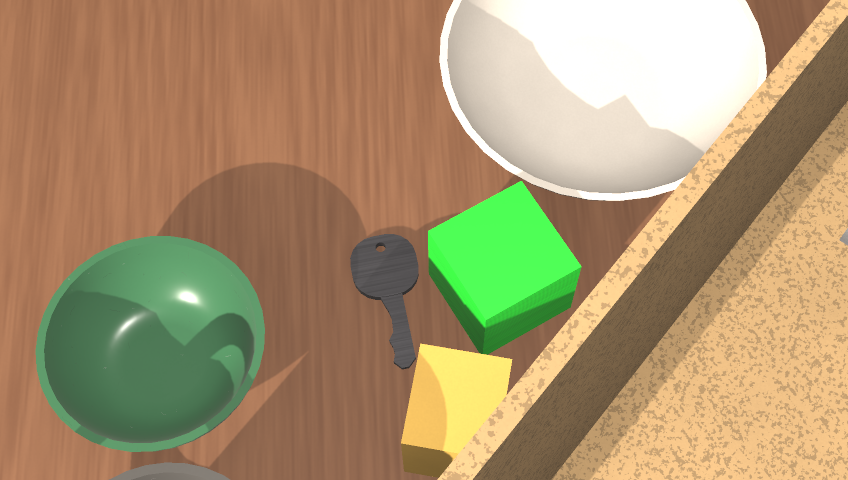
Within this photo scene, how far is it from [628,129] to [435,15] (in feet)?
0.32

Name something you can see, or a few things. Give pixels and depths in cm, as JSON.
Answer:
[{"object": "block", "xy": [449, 405], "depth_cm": 41.4}, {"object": "bowl", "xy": [150, 344], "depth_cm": 46.1}]

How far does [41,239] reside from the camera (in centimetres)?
48.4

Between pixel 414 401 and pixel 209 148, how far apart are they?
0.15 m

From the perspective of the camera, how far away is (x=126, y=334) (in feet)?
1.52

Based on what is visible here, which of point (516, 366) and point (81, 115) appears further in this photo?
point (81, 115)

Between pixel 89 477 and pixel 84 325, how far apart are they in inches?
2.17

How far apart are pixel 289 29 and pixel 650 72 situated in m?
0.15

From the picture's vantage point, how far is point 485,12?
50.5 centimetres

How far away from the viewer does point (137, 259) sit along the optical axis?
17.95 inches

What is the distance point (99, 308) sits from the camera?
1.502 feet

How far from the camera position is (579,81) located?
506mm

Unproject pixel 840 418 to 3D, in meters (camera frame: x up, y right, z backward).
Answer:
(-0.065, 0.151, -0.447)

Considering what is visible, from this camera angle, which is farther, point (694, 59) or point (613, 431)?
point (694, 59)

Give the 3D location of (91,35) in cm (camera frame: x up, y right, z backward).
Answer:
(8.7, -14.1, -52.3)

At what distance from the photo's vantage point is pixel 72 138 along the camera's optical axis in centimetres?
50.2

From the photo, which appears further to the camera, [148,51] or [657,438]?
[148,51]

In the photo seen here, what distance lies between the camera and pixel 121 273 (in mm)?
457
